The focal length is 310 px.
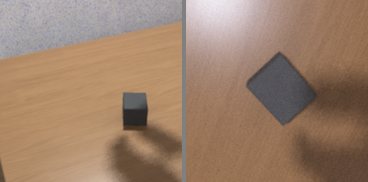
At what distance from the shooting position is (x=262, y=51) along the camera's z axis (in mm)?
360

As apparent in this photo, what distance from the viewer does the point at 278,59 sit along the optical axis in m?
0.317

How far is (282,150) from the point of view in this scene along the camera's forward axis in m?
0.382

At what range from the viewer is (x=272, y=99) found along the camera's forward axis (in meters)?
0.324

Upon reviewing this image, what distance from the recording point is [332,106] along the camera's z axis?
0.375 m

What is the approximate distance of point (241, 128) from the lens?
375 mm

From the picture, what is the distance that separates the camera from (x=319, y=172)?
39.0 centimetres
